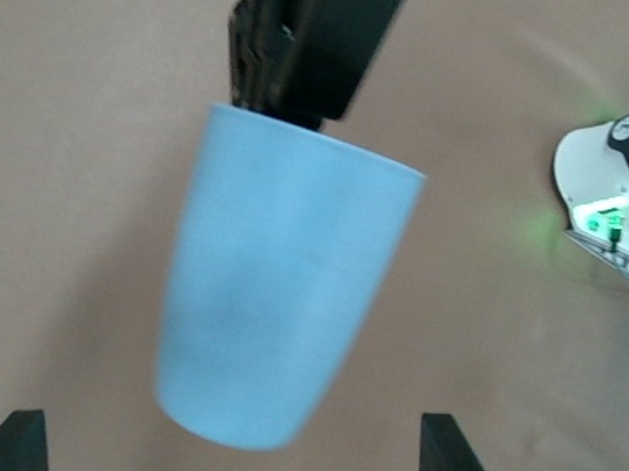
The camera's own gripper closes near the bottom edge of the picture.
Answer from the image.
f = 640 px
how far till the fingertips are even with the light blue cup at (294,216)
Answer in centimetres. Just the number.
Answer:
4
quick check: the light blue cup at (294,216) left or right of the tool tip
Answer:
right
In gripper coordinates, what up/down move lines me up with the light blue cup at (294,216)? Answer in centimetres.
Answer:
6 up
